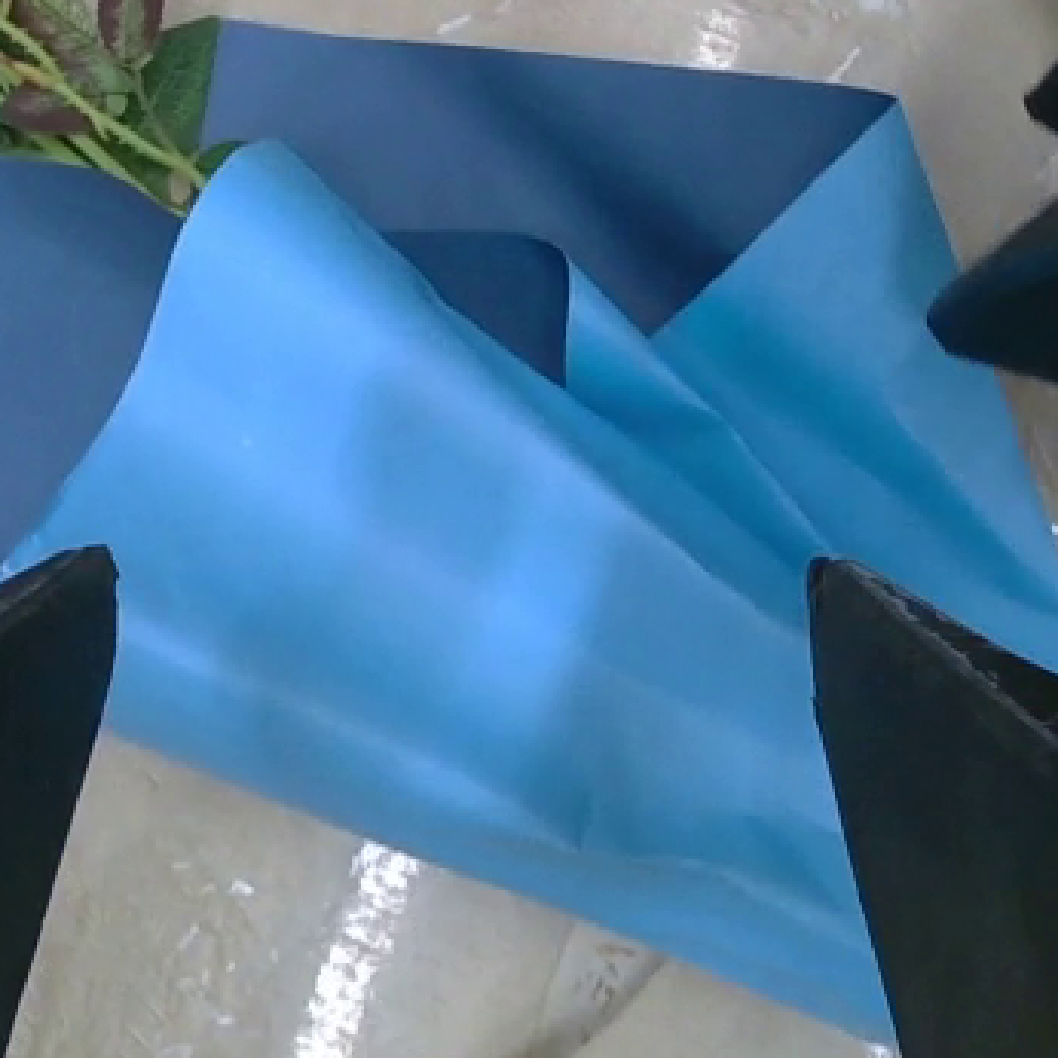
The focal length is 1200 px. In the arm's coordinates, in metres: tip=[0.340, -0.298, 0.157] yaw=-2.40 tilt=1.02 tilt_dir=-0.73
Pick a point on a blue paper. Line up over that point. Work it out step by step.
Blue paper: at (460, 542)
Going straight down, the gripper lands at: (529, 584)
Gap right in the image ≈ -0.012 m
Gap up in the image ≈ 0.008 m
Image right, in the arm's axes = (cos(yaw), sin(yaw)) = (cos(-2.40), sin(-2.40)) = (-0.737, -0.675)
Image up, in the arm's axes = (-sin(yaw), cos(yaw)) = (0.675, -0.737)
Move = gap right × image right + gap up × image up = -0.012 × (-0.737, -0.675) + 0.008 × (0.675, -0.737) = (0.014, 0.002) m
Goal = tip + move = (0.340, -0.298) + (0.014, 0.002) = (0.354, -0.296) m
Length of the move = √(0.014² + 0.002²) = 0.014 m
Lined up already (within 0.02 m)? 0.014 < 0.02, so yes
